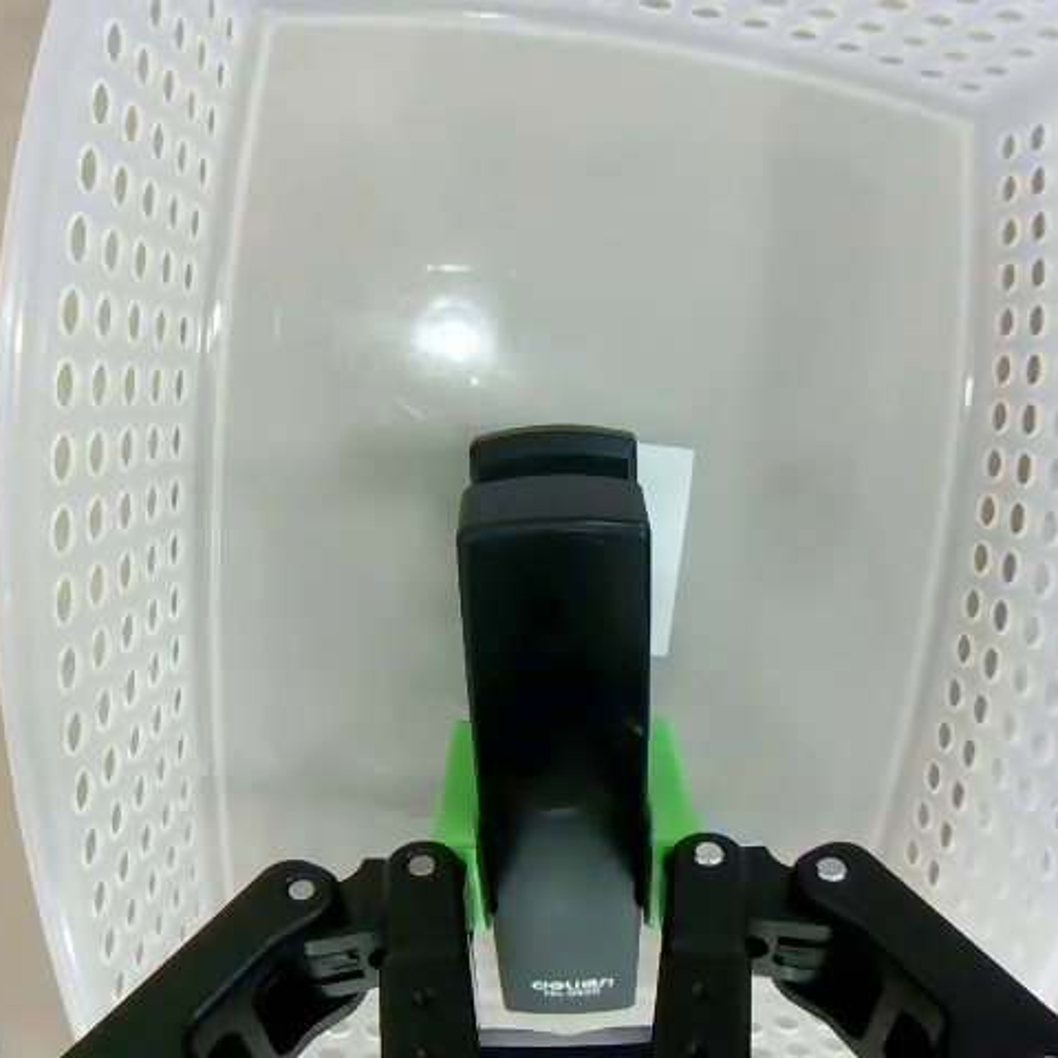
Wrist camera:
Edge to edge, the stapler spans 25 millimeters.
